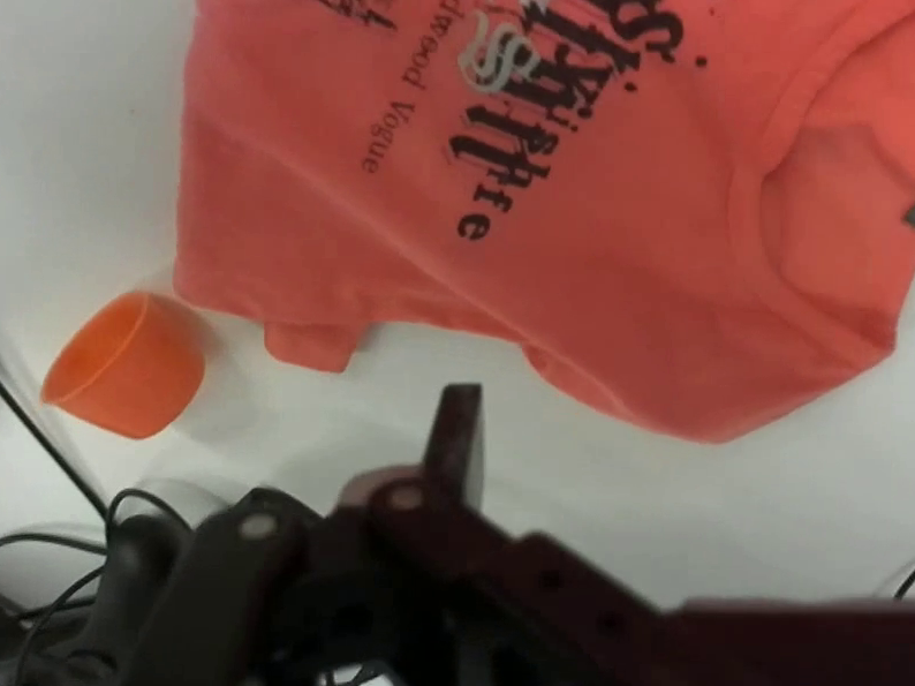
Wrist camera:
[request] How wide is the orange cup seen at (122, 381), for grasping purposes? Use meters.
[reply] Approx. 0.060 meters.
